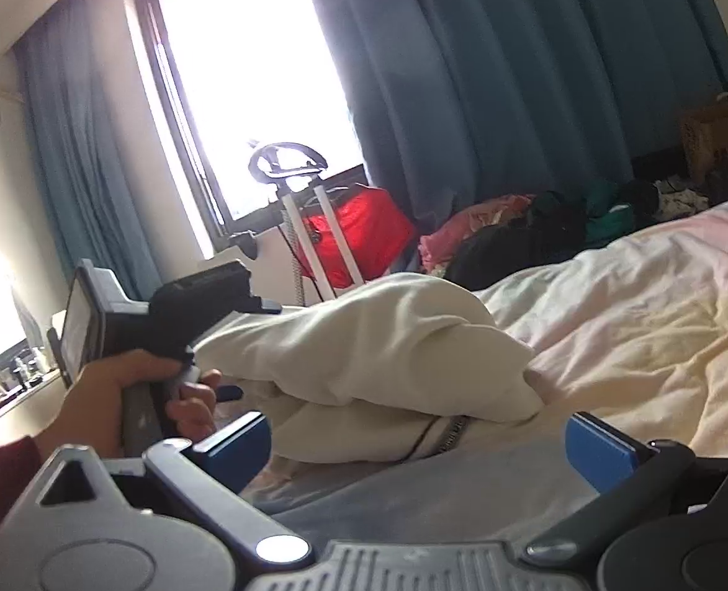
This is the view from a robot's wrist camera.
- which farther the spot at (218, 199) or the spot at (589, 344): The spot at (218, 199).
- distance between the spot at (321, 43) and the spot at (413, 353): 6 ft.
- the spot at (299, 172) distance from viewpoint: 4 ft.
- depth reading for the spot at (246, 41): 6 ft.
